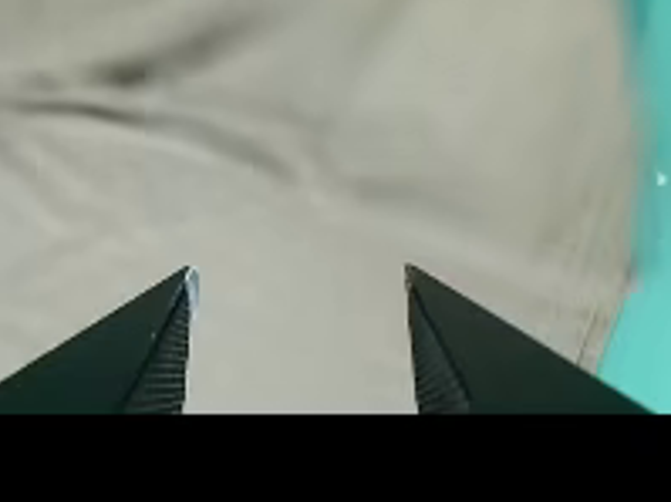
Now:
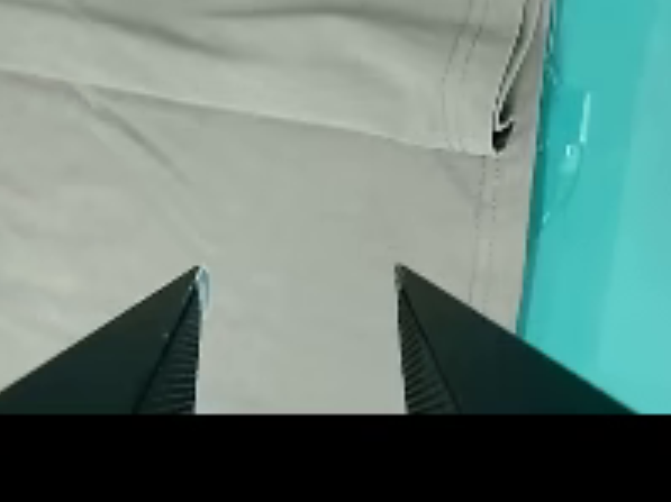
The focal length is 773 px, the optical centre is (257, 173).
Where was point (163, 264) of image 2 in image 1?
out of view
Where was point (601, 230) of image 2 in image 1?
out of view
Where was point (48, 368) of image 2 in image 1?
on the gripper
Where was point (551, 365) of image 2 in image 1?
on the gripper
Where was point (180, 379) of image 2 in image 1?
on the gripper
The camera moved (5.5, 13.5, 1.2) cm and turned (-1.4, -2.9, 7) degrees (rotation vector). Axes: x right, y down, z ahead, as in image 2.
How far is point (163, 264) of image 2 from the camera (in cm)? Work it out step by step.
Same point in image 1: out of view, so can't triangulate
Depth by eye ≈ 40.1 cm
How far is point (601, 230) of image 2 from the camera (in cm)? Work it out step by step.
Same point in image 1: out of view, so can't triangulate
Depth by eye ≈ 33.6 cm
